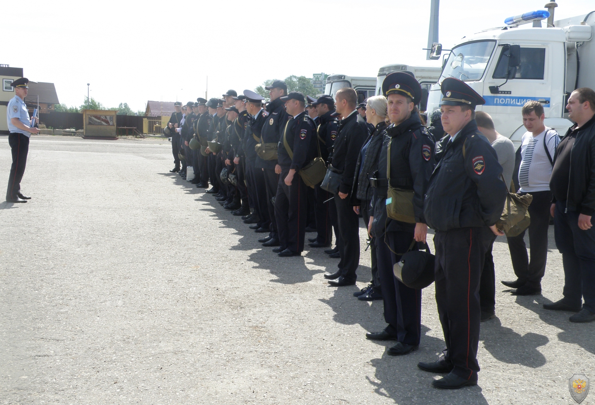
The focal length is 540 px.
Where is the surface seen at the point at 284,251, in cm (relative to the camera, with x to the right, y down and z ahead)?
(-17, 65, 712)

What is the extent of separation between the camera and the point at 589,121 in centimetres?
478

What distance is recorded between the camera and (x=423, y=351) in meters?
4.09

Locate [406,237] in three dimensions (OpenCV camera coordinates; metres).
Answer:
(0.83, 0.27, 4.08)

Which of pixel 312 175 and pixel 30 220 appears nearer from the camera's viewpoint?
pixel 312 175

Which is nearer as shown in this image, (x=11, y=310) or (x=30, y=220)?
(x=11, y=310)

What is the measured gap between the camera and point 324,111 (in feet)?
24.2

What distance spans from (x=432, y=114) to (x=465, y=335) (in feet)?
17.0

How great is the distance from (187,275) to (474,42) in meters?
7.20

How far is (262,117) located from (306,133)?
6.58 feet

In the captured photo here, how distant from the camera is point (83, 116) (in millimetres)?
43469

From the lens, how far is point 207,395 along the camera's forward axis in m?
3.29

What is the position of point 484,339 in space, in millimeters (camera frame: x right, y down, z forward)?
(1522, 1112, 4387)

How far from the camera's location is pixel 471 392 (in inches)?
134

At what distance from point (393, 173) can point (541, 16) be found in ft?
25.2

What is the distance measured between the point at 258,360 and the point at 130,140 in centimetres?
4079

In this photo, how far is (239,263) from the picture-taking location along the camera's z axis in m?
6.61

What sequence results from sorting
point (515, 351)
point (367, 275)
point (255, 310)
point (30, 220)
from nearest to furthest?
point (515, 351)
point (255, 310)
point (367, 275)
point (30, 220)

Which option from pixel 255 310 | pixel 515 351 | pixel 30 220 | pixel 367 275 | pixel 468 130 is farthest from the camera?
pixel 30 220

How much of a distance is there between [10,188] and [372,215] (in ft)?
26.9

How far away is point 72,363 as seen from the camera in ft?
12.1

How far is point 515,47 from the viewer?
944 cm

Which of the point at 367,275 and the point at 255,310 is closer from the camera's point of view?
the point at 255,310
